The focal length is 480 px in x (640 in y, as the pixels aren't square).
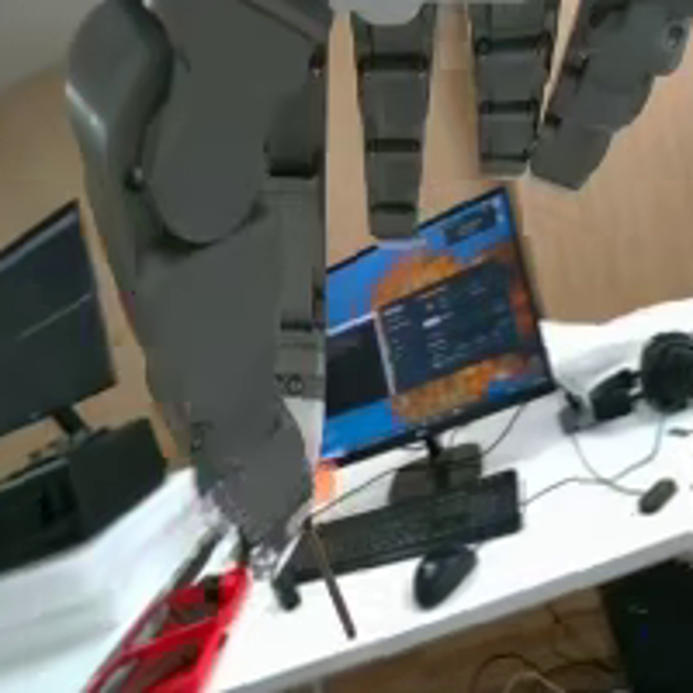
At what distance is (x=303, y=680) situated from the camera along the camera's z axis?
25.59 inches

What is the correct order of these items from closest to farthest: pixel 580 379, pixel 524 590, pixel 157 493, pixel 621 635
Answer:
pixel 524 590
pixel 621 635
pixel 580 379
pixel 157 493

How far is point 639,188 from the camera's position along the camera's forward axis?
228.4cm

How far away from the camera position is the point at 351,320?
102.9cm

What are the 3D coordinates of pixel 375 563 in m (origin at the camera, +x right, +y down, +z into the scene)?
(0.050, 0.275, 0.799)

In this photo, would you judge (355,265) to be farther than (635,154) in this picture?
No

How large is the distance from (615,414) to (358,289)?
1.770 feet

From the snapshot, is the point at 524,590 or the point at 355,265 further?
the point at 355,265

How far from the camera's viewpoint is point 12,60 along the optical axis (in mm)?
2417

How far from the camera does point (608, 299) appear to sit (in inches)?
92.01

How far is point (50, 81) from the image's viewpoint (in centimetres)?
269.9

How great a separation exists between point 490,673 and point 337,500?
0.891 meters

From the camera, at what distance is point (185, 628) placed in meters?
0.791

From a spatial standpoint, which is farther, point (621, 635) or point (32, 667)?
point (32, 667)

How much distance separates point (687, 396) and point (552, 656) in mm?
1004

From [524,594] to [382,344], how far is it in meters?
0.497

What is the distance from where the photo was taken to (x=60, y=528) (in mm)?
997

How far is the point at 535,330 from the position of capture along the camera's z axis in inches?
35.82

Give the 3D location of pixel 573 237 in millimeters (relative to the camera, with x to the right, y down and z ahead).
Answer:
(1139, -414, 2337)

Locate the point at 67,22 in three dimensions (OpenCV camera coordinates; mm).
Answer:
(-1364, -1196, 2345)

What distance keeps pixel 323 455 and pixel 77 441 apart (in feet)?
2.003

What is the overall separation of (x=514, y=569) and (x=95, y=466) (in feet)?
2.933

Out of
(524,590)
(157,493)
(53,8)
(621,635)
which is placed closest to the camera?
(524,590)
